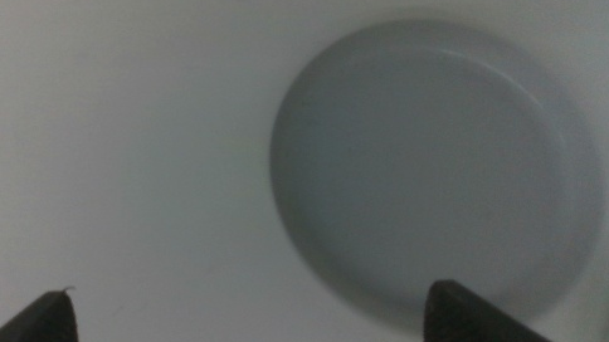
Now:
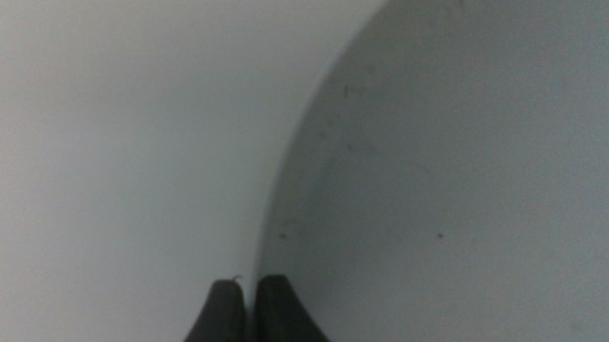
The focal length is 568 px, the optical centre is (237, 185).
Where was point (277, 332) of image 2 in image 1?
on the gripper
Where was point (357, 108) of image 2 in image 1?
[331, 114]
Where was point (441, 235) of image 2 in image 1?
[374, 161]
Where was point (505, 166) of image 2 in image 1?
[398, 133]
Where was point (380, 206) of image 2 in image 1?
[346, 151]
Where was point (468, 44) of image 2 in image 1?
[373, 88]
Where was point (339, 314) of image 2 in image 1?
[334, 195]
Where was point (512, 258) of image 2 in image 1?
[408, 170]
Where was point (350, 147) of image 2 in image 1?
[330, 129]
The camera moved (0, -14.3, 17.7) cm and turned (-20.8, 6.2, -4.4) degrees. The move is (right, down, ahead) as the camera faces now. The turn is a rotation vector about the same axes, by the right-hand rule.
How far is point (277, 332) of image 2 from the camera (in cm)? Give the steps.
Match in image 1: it moves with the camera, so can't triangulate
Depth by eye ≈ 9.4 cm
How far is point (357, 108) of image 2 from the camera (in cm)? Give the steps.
Match in image 1: (331, 114)
Lens distortion: small
Corrected for the turn = (331, 114) rotated by (20.8, -6.2, 4.4) degrees = (290, -107)
Parallax in y = -107 - 108 = -215 px
Pixels from centre = -107 - 185 = -292 px
Depth = (focal length * move down - pixels from centre * move ahead) / parallax = (568 * (-14.3) - (-292) * 17.7) / (-215) = (-8122.4 - (-5168.4)) / (-215) = -2954 / (-215) = 13.7 cm
